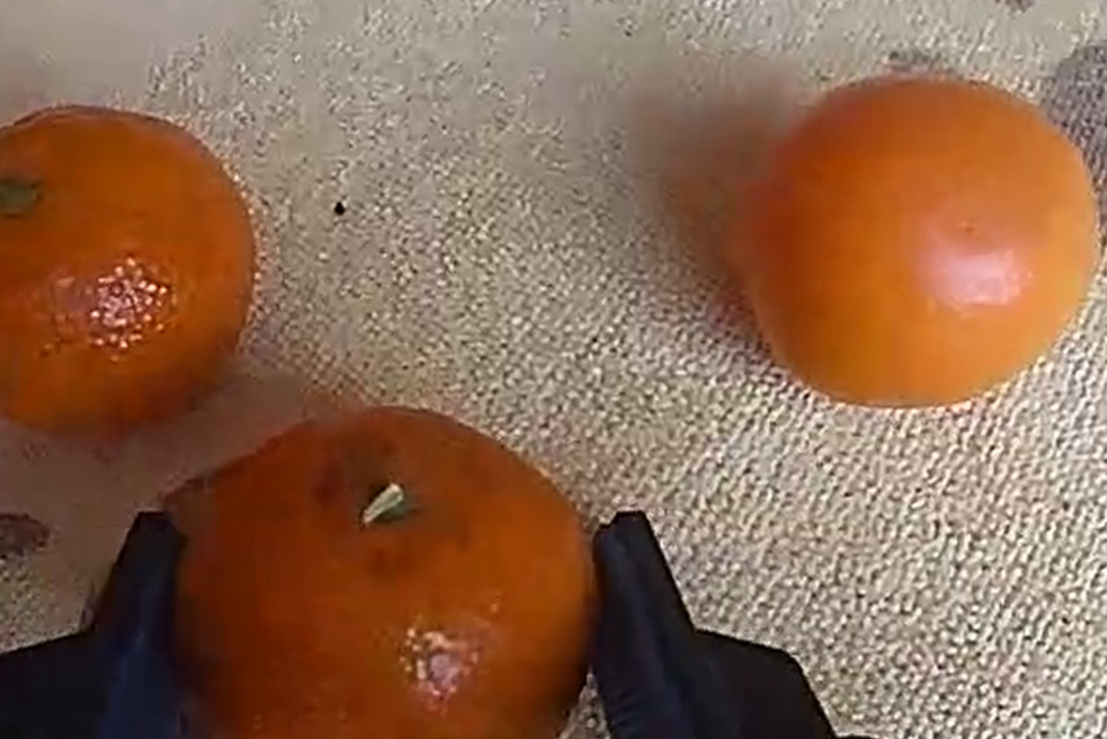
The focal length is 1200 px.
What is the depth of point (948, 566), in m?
0.120
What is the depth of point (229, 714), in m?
0.104
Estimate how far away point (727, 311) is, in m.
0.143
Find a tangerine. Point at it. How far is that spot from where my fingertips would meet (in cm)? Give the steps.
Where the fingertips would meet: at (389, 581), depth ≈ 12.9 cm
Tangerine: at (386, 611), depth ≈ 9.8 cm
Forward = object depth - fingertip depth = 9.8 - 12.9 = -3.1 cm
Right of the fingertips ≈ 0.0 cm
Down from the fingertips ≈ -0.6 cm
Total distance = sqrt(forward^2 + right^2 + down^2) = sqrt((-3.1)^2 + 0.0^2 + (-0.6)^2) = 3.2 cm
